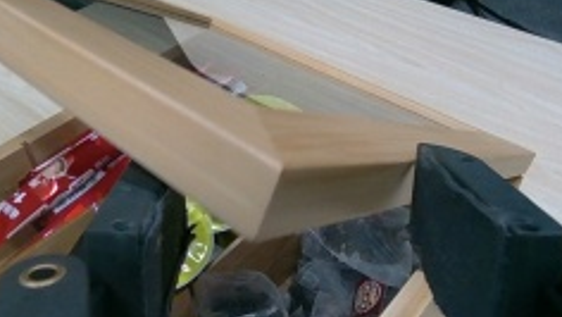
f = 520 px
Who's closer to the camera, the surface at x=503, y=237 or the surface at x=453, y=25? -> the surface at x=503, y=237
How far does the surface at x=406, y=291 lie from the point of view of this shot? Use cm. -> about 21cm
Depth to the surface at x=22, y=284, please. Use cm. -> about 6cm
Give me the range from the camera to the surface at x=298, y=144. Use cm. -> about 8cm
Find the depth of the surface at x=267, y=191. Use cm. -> about 7cm
